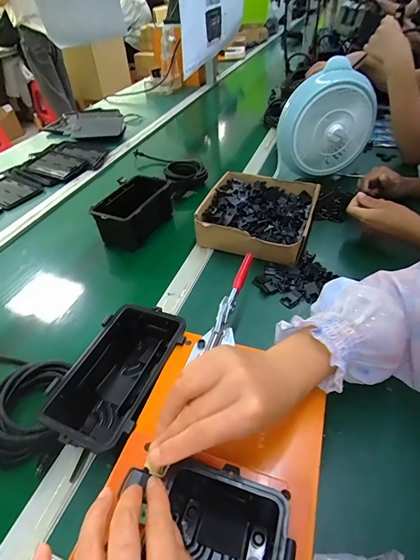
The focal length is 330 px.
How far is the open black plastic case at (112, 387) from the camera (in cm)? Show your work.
Opposite edges: (155, 308), (74, 445)
Actual size ≈ 19.6 cm
Size in pixels = √((155 - 74)² + (445 - 308)²) = 159 px
Distance = focal length × actual size / size in pixels = 330 × 19.6 / 159 = 40.7 cm
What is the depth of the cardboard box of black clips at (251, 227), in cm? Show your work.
Opposite edges: (198, 206), (309, 230)
Actual size ≈ 23.4 cm
Size in pixels = √((309 - 198)² + (230 - 206)²) = 114 px
Distance = focal length × actual size / size in pixels = 330 × 23.4 / 114 = 67.7 cm
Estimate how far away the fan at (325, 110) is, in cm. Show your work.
Opposite edges: (332, 57), (331, 174)
Actual size ≈ 27.7 cm
Size in pixels = √((332 - 331)² + (174 - 57)²) = 117 px
Distance = focal length × actual size / size in pixels = 330 × 27.7 / 117 = 78.1 cm
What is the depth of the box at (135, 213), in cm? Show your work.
Opposite edges: (100, 237), (171, 184)
Actual size ≈ 18.9 cm
Size in pixels = √((171 - 100)² + (237 - 184)²) = 89 px
Distance = focal length × actual size / size in pixels = 330 × 18.9 / 89 = 70.1 cm
